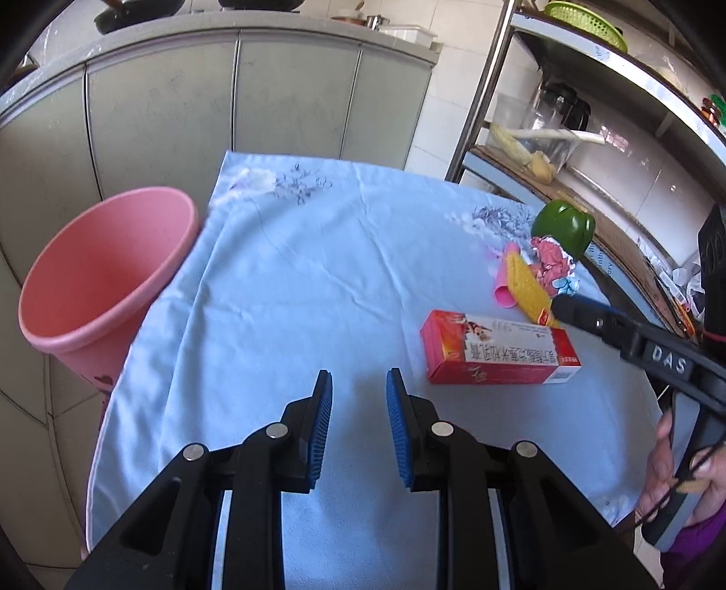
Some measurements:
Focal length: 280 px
(1) How far is point [339, 513] from me, looking through this camera (centimetres)?
Solution: The camera is 10.9 centimeters from point [339, 513].
(2) How far does the light blue tablecloth seen at [326, 282] lie from the point of view of this shot (centimetres)?
Solution: That's 21.1 centimeters.
(3) Please report the distance between the lens and point [443, 292]. (in centimetres)
Solution: About 23.0 centimeters.
